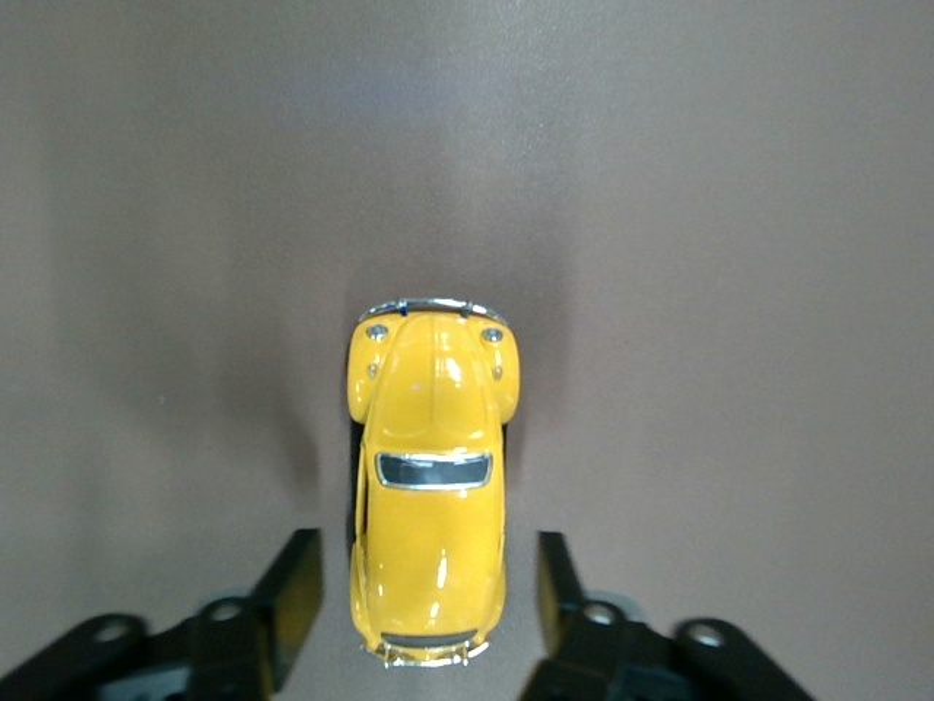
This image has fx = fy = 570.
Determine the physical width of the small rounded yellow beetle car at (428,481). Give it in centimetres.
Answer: Approx. 4 cm
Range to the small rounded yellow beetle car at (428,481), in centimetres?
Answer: Approx. 14 cm
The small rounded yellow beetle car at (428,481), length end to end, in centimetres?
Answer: Approx. 10 cm
